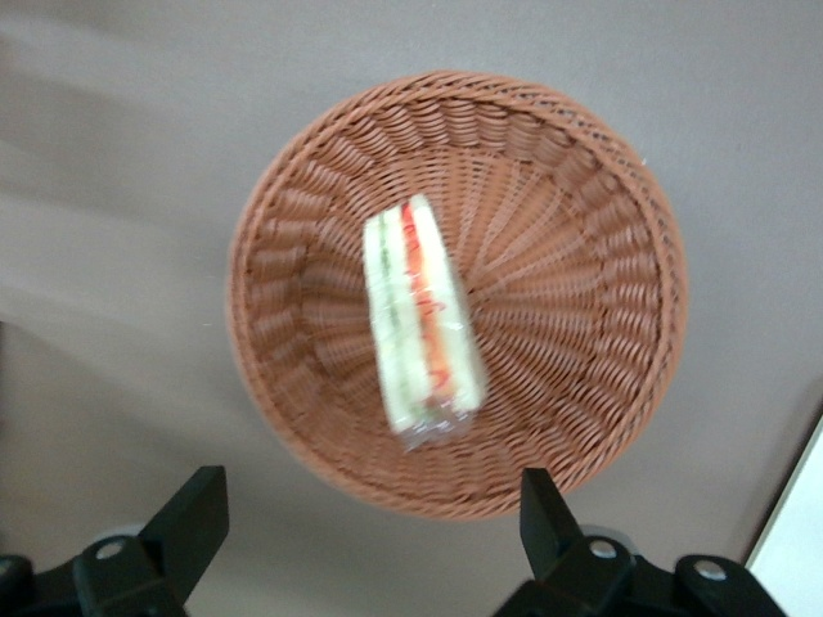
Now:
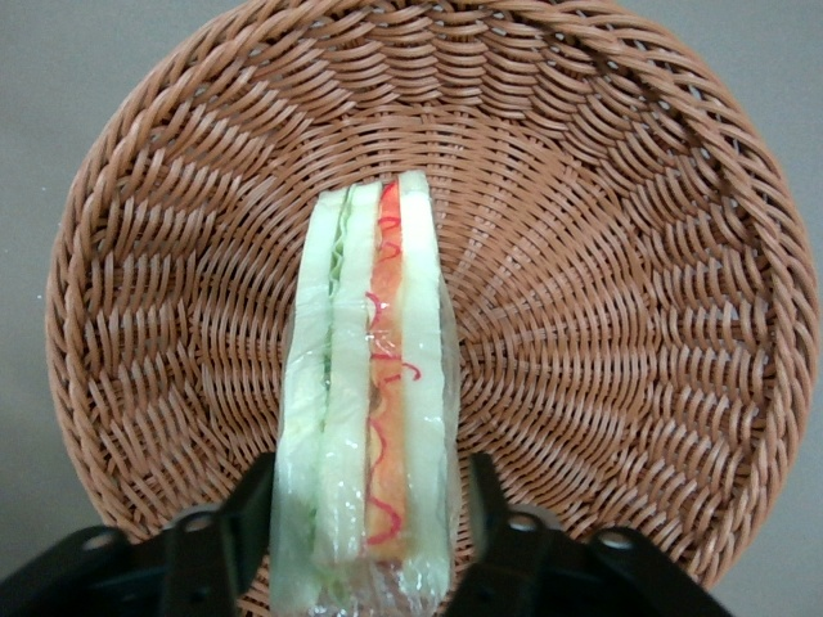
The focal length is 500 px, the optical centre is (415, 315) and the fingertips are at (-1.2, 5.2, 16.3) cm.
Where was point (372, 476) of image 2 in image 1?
[429, 360]
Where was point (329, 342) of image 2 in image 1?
[392, 301]
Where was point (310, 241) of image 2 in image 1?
[367, 250]
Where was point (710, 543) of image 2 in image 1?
[648, 375]
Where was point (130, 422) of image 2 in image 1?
[282, 384]
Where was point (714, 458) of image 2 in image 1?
[643, 326]
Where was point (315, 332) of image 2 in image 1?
[383, 298]
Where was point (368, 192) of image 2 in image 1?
[393, 213]
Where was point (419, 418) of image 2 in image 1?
[448, 328]
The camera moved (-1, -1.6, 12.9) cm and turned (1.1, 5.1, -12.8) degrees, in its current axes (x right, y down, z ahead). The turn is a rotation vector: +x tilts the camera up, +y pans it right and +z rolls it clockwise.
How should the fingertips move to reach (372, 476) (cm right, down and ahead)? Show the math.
Match in image 1: (429, 360)
Lens distortion: small
Without the rotation = (429, 360) rotated by (-1.1, -5.1, 12.8) degrees = (373, 367)
Disparity in y = 367 - 476 = -109 px
Pixels from centre = 367 - 315 = 52 px
Depth = (focal length * move down - pixels from centre * move ahead) / disparity = (500 * (-1.6) - 52 * 12.9) / (-109) = (-800 - 670.8) / (-109) = -1470.8 / (-109) = 13.5 cm
Right of the camera = (x - centre x) * depth / focal length = (372 - 415) * 13.5 / 500 = -1.2 cm
Down from the camera = (y - centre y) * depth / focal length = (476 - 315) * 13.5 / 500 = 4.3 cm
From the fingertips = (right, down, depth) - fingertips = (-1.2, 4.3, 13.5) - (-1.2, 5.2, 16.3) = (0.0, -0.9, -2.8) cm
Between the fingers? maybe
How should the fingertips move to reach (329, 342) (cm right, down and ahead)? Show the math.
Match in image 1: (392, 301)
Lens distortion: small
Without the rotation = (392, 301) rotated by (-1.1, -5.1, 12.8) degrees = (350, 301)
Disparity in y = 301 - 342 = -41 px
Pixels from centre = 301 - 315 = -14 px
Depth = (focal length * move down - pixels from centre * move ahead) / disparity = (500 * (-1.6) - (-14) * 12.9) / (-41) = (-800 - (-180.6)) / (-41) = -619.4 / (-41) = 15.1 cm
Right of the camera = (x - centre x) * depth / focal length = (329 - 415) * 15.1 / 500 = -2.6 cm
Down from the camera = (y - centre y) * depth / focal length = (342 - 315) * 15.1 / 500 = 0.8 cm
From the fingertips = (right, down, depth) - fingertips = (-2.6, 0.8, 15.1) - (-1.2, 5.2, 16.3) = (-1.4, -4.4, -1.2) cm
Between the fingers? no
